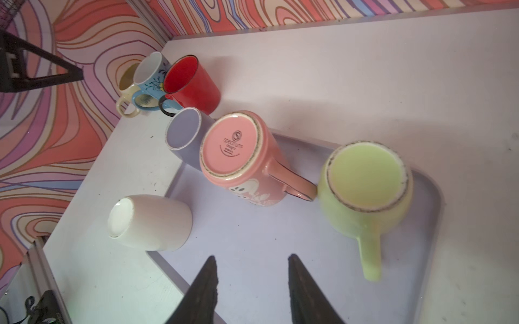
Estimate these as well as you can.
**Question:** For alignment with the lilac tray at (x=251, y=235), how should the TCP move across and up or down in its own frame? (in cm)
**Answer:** Shift 0.6 cm to the right and 12.5 cm down.

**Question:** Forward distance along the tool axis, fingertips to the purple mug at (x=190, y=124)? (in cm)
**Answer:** Close to 22.0 cm.

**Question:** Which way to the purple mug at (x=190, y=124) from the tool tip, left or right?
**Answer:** I'm going with left.

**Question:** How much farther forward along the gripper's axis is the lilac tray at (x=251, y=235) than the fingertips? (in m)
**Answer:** Approximately 0.132 m.

